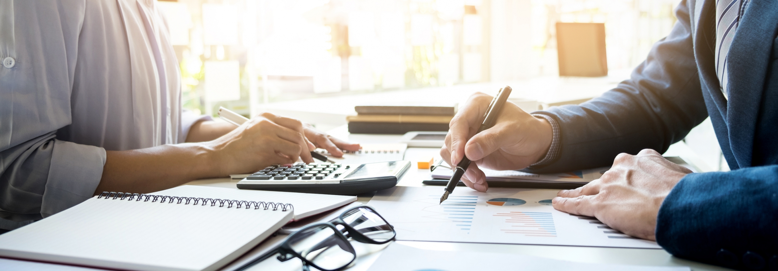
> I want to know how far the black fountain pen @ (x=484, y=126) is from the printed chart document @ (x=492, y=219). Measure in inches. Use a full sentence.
A string stretched from the black fountain pen @ (x=484, y=126) to the printed chart document @ (x=492, y=219) would measure 5.3 inches.
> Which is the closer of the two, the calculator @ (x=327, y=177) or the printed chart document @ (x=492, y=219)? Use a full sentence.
Between the calculator @ (x=327, y=177) and the printed chart document @ (x=492, y=219), the lens is nearest to the printed chart document.
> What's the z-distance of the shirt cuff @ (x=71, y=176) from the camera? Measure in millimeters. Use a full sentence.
The z-distance from the camera to the shirt cuff @ (x=71, y=176) is 552 millimeters.
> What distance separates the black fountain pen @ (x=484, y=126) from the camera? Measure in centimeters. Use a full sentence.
The estimated depth of the black fountain pen @ (x=484, y=126) from the camera is 55.7 centimeters.
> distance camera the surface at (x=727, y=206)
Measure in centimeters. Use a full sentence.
Relative to the camera, the surface at (x=727, y=206) sits at a depth of 35.9 centimeters.
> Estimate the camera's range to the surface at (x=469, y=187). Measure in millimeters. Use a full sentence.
The surface at (x=469, y=187) appears at a camera distance of 544 millimeters.
